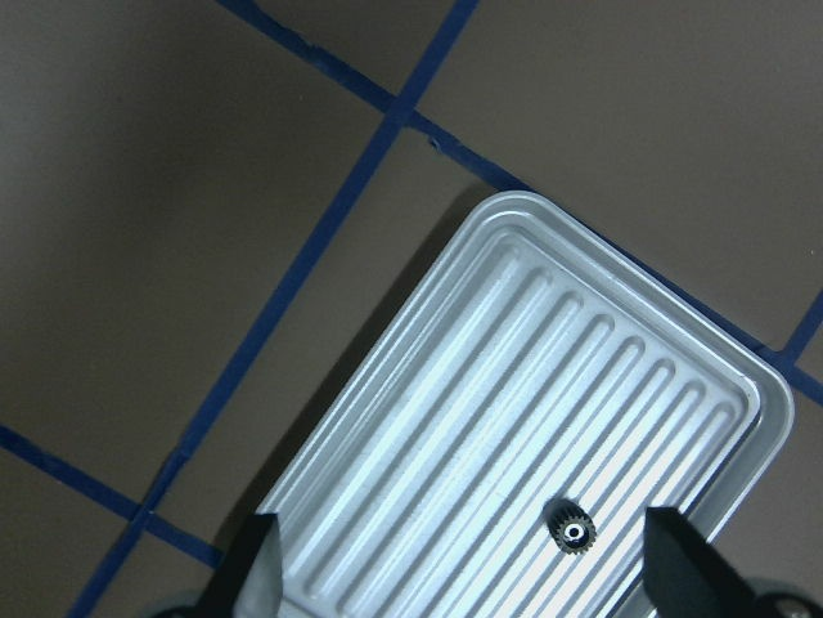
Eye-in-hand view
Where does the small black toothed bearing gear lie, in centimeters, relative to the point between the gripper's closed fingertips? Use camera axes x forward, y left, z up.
(14.1, -6.7, -5.4)

